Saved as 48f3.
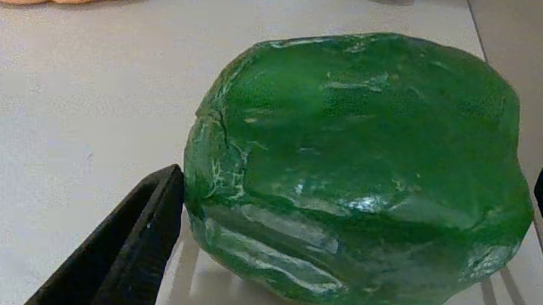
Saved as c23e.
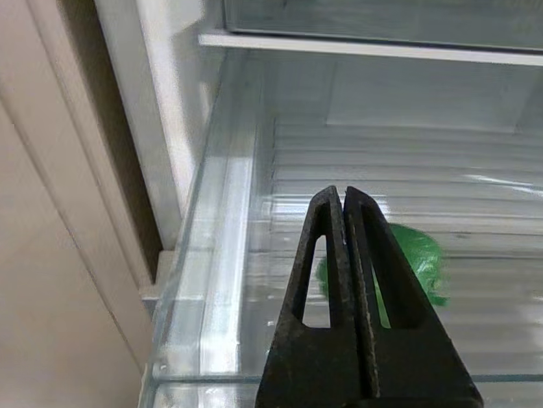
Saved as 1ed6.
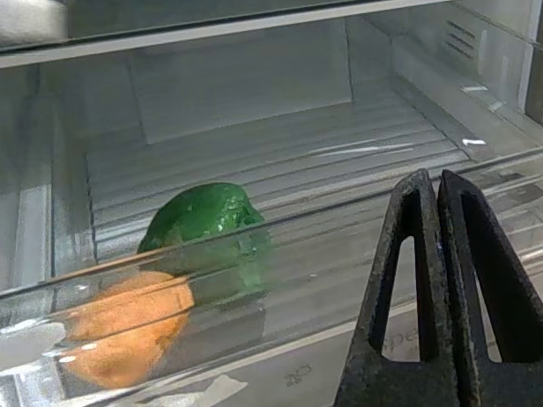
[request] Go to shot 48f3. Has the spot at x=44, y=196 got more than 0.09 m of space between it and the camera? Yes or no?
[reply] yes
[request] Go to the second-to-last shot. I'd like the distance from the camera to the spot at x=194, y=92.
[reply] The camera is 0.328 m from the spot at x=194, y=92.
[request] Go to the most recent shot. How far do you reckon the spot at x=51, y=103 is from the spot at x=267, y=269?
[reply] About 0.381 m apart.
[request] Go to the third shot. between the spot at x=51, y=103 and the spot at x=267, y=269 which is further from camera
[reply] The spot at x=51, y=103 lies farther out.
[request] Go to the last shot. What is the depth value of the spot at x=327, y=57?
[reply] It's 0.585 m away.
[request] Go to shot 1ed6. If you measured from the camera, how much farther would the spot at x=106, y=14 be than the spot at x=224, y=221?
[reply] My estimate is 0.062 m.
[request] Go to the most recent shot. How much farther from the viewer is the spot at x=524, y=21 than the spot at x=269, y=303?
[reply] It's 0.167 m deeper.
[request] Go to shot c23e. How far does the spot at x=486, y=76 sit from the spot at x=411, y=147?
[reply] Roughly 0.109 m.
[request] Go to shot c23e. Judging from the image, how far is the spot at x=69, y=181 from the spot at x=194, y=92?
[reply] Estimated: 0.141 m.
